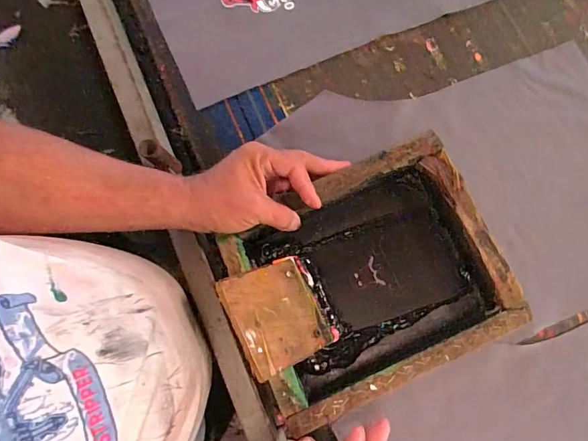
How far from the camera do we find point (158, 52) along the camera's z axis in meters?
0.563

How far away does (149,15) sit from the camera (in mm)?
561

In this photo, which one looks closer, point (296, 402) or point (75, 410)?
point (75, 410)

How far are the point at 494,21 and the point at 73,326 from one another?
0.572m

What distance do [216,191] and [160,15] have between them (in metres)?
0.287

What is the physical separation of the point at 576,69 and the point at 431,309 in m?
0.358

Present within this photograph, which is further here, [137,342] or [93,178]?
[93,178]

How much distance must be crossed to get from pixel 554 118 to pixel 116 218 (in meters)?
0.513

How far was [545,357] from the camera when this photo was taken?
1.365 feet

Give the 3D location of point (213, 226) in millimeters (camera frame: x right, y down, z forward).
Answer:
(-78, 6, 415)

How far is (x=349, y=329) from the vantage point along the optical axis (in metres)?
0.444

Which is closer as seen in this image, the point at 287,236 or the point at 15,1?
the point at 287,236

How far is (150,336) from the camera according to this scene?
36.6cm

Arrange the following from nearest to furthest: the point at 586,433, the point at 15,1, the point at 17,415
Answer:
the point at 17,415 → the point at 586,433 → the point at 15,1

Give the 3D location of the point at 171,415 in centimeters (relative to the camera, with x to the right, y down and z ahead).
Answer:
(-10.4, 16.9, 36.3)

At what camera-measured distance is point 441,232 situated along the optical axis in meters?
0.441

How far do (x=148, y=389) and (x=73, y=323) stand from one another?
79 mm

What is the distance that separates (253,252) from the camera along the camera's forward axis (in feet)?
1.521

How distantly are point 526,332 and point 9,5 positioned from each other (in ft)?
6.553

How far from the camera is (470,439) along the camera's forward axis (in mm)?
413

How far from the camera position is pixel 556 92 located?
48.0cm

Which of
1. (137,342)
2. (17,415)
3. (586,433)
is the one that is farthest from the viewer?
(586,433)

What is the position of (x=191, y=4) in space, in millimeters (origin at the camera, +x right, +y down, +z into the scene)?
(-128, -275, 538)
